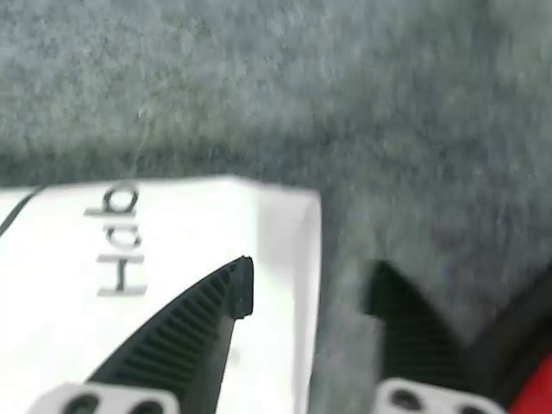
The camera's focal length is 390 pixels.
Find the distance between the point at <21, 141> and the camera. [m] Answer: About 0.182 metres.
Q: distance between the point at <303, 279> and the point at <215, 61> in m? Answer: About 0.110 metres.
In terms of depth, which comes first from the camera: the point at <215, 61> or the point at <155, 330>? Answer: The point at <155, 330>.
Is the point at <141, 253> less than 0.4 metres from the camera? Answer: Yes.
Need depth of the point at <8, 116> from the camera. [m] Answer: About 0.181 metres.
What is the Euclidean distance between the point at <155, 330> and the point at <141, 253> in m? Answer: About 0.095 metres.
